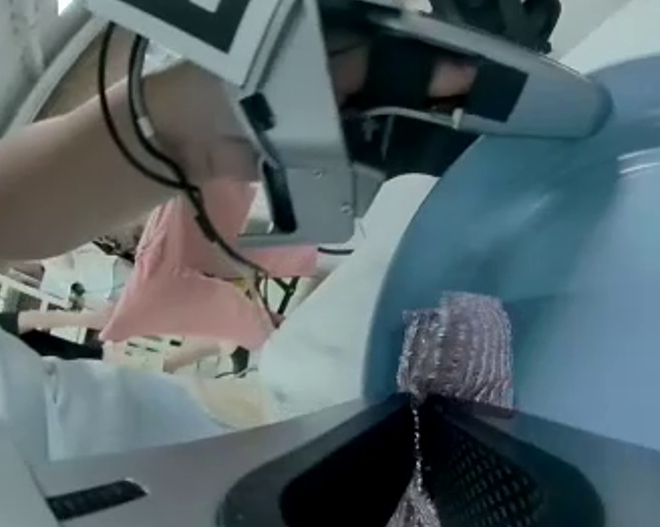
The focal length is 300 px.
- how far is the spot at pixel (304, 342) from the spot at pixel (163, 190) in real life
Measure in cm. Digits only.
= 14.1
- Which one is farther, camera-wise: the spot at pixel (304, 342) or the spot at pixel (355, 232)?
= spot at pixel (304, 342)
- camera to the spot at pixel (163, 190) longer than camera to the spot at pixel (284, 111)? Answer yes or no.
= Yes.
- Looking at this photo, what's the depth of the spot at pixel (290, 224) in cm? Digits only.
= 14.2
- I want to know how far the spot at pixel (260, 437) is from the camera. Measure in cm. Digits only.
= 7.8
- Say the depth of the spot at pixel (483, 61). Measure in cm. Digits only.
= 7.4
